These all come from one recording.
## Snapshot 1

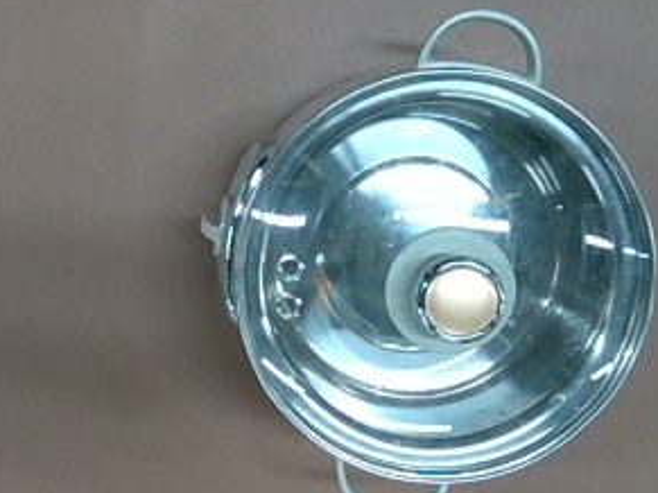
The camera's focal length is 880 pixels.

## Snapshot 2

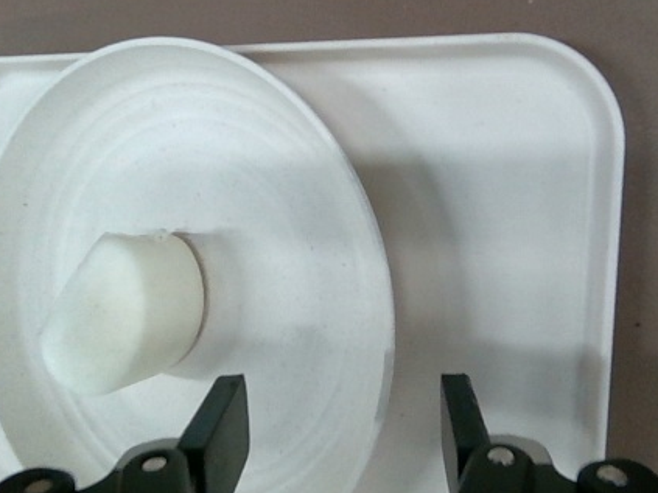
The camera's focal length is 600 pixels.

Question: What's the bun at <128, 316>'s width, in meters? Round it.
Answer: About 0.05 m across.

